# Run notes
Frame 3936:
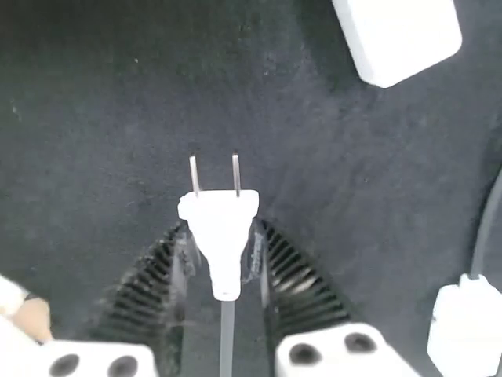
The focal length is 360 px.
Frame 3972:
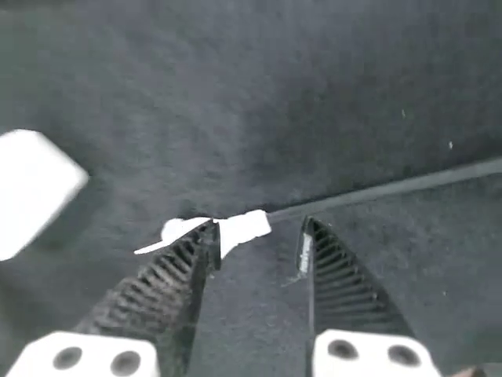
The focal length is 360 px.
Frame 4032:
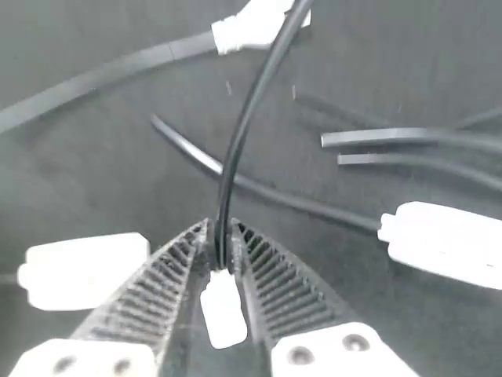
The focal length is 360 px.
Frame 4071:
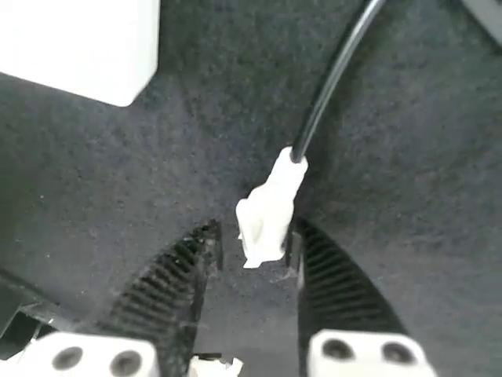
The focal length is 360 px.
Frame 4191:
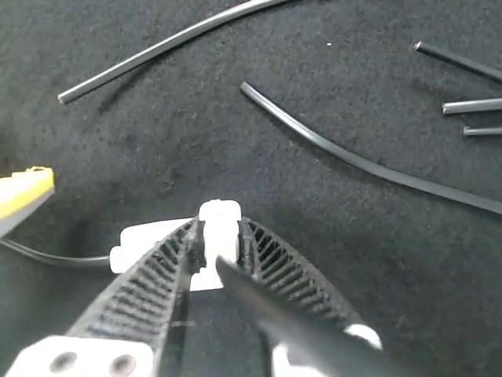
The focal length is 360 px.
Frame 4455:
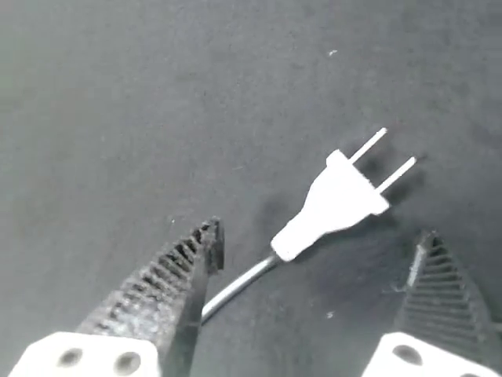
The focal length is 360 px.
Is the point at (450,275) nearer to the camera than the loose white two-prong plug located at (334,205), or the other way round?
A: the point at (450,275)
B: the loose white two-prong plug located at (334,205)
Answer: A: the point at (450,275)
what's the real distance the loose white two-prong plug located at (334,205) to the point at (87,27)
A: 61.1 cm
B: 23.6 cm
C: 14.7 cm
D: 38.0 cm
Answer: C: 14.7 cm
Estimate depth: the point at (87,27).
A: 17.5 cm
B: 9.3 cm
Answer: A: 17.5 cm
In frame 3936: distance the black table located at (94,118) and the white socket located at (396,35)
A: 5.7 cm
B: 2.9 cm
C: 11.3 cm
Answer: C: 11.3 cm
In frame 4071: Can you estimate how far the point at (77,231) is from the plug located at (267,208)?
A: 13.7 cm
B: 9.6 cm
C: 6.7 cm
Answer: B: 9.6 cm
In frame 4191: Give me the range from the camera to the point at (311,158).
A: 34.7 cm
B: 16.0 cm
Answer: B: 16.0 cm
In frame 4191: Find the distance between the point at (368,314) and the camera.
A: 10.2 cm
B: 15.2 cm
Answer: B: 15.2 cm
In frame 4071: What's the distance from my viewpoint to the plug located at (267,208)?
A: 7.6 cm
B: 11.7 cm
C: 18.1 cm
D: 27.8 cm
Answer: B: 11.7 cm
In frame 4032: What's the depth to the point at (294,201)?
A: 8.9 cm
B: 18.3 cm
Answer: B: 18.3 cm
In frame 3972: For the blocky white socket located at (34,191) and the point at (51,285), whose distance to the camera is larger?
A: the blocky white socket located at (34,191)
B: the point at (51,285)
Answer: B: the point at (51,285)
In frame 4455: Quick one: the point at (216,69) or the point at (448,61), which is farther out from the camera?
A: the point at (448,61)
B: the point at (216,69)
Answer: B: the point at (216,69)
